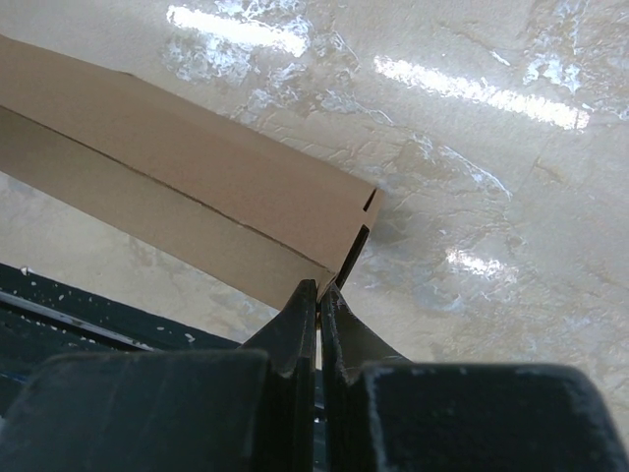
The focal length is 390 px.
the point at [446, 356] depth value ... 10 in.
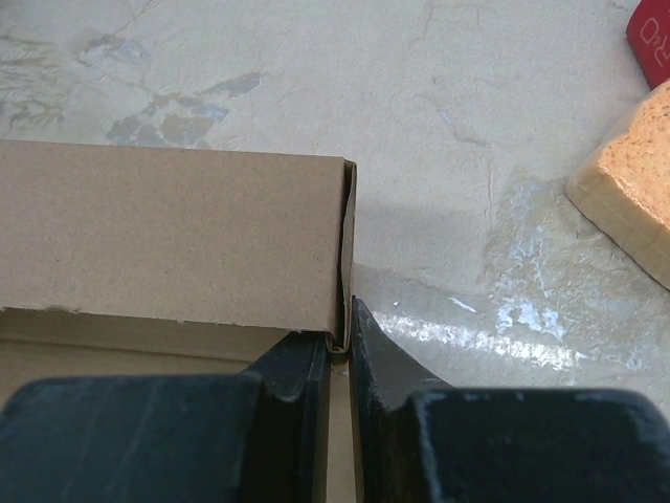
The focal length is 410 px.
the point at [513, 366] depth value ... 7 in.
